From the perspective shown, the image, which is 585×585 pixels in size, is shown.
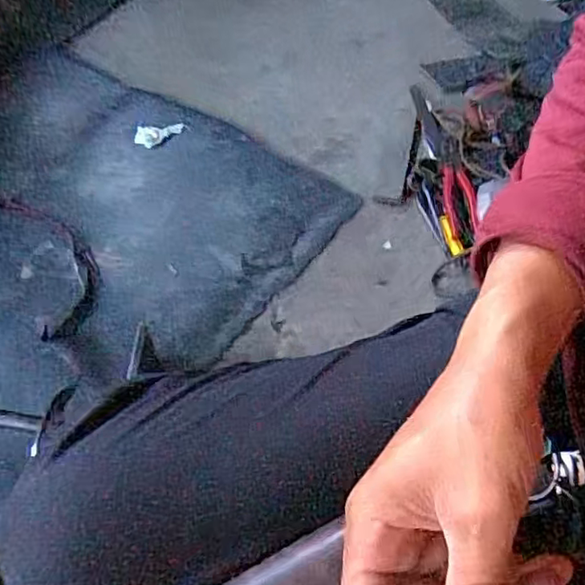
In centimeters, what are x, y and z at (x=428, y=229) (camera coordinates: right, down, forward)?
(19.9, -9.3, 86.7)

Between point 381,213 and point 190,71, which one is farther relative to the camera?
point 190,71

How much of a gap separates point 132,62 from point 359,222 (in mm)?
411

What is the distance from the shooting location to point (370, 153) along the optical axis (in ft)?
3.154

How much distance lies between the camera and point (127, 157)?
927mm

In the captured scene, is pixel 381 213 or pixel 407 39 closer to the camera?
pixel 381 213

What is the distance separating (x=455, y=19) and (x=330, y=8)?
11.18 inches

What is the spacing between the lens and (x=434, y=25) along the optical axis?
3.640ft

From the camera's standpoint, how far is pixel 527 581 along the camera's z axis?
229mm

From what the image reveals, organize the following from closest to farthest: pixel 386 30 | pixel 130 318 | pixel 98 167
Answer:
pixel 130 318
pixel 98 167
pixel 386 30

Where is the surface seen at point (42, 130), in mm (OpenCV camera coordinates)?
(-347, -228, 901)

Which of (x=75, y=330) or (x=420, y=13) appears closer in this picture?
(x=75, y=330)

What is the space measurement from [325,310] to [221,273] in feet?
0.491

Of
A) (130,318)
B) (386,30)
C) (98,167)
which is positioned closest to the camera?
(130,318)

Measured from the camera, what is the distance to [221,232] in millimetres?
862

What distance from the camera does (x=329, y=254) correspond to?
2.862 feet

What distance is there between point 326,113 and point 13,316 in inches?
21.57

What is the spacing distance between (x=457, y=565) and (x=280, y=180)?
29.93 inches

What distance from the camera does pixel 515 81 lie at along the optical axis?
89.4 centimetres

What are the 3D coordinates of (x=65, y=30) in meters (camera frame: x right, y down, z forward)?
(-0.302, -0.354, 0.863)

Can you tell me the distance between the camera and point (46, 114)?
902mm

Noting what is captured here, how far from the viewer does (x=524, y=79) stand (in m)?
0.895

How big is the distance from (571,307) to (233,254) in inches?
24.27
